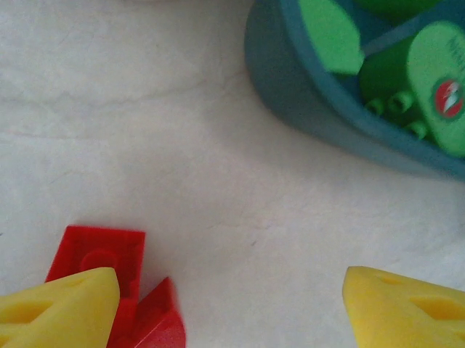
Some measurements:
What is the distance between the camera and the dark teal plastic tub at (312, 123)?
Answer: 11.4 cm.
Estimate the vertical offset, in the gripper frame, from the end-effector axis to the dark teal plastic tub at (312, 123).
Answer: Up by 4.1 cm.
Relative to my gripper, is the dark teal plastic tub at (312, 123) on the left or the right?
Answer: Right.
